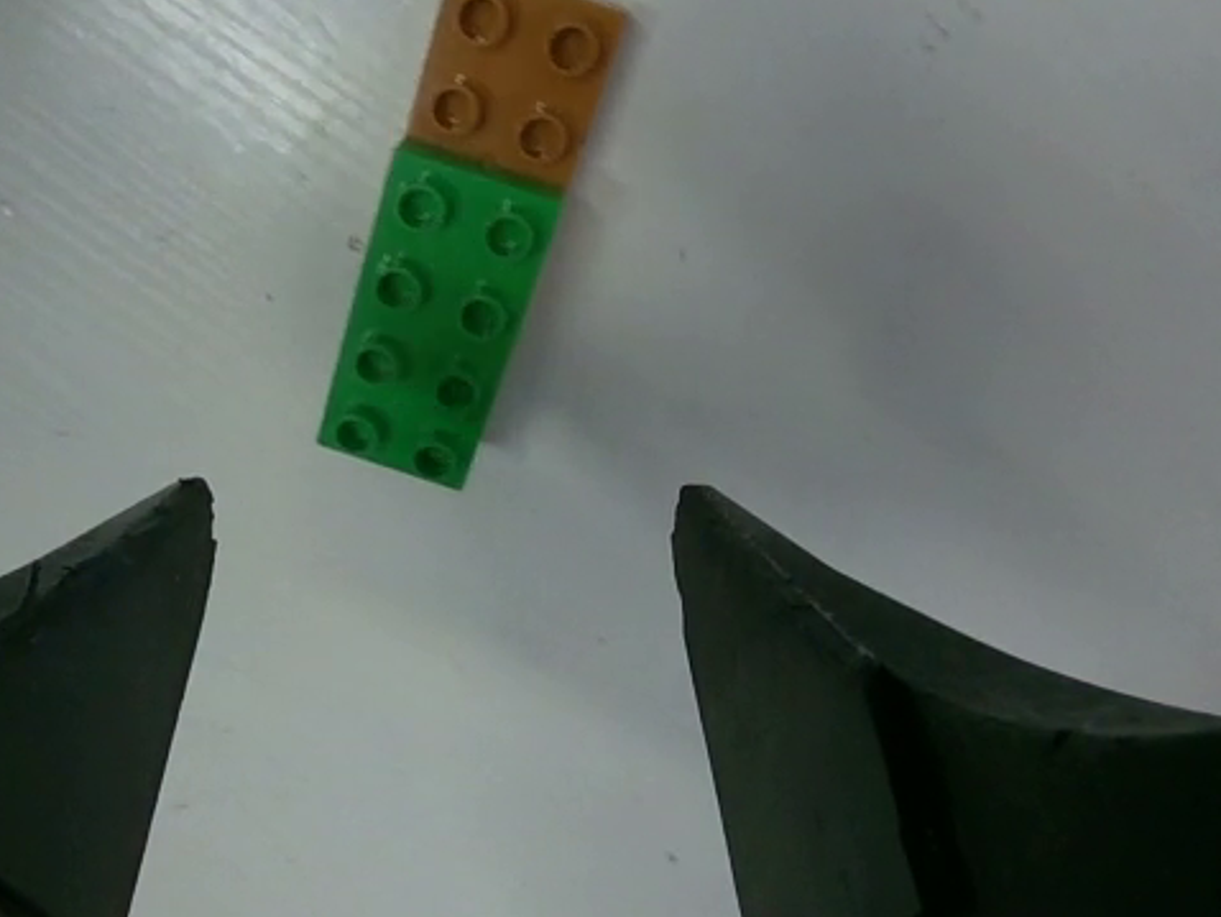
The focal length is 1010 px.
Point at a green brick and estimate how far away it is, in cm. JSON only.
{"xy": [463, 231], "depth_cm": 18.0}
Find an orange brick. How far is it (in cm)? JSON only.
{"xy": [519, 54], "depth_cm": 17.5}
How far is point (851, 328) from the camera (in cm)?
19.7
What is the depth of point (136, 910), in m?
0.31
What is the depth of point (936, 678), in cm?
7.7
